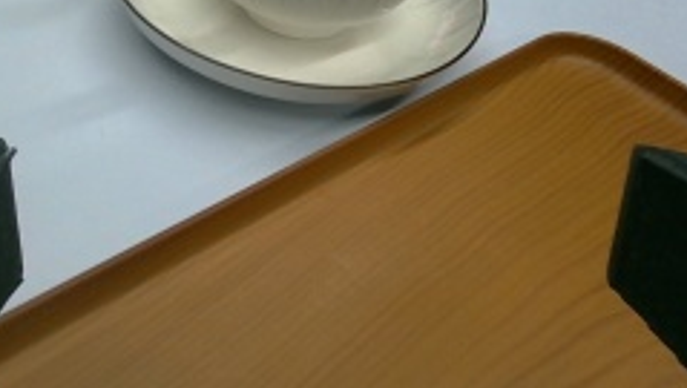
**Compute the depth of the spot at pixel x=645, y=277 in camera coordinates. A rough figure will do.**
9 centimeters

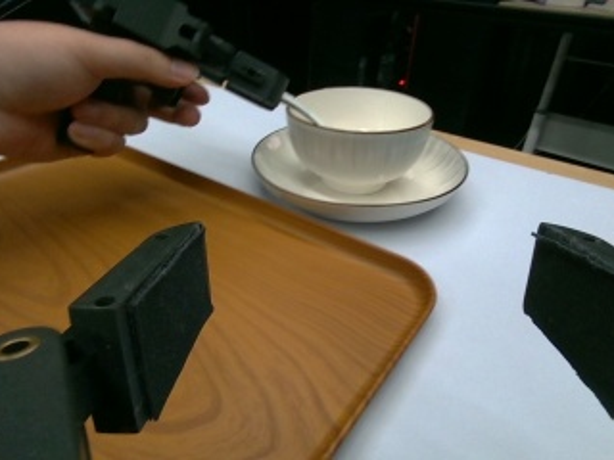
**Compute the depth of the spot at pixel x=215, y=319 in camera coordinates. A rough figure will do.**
23 centimeters

